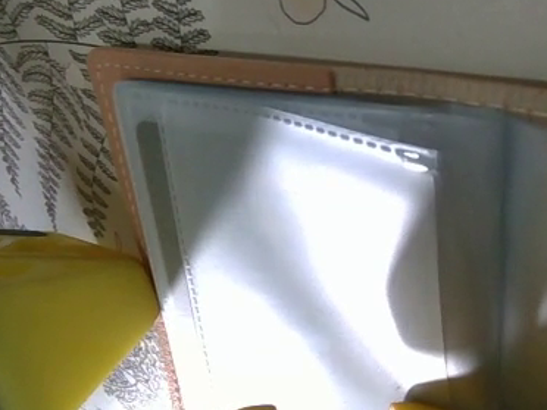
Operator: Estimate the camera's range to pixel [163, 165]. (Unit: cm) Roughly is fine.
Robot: 12 centimetres
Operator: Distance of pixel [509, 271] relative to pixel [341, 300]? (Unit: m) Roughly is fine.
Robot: 0.03 metres
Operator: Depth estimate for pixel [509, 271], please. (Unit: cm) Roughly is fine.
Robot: 8 centimetres
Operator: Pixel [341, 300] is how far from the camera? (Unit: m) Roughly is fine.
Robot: 0.10 metres
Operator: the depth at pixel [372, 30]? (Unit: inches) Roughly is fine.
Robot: 3 inches
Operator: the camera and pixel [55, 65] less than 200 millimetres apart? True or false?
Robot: True
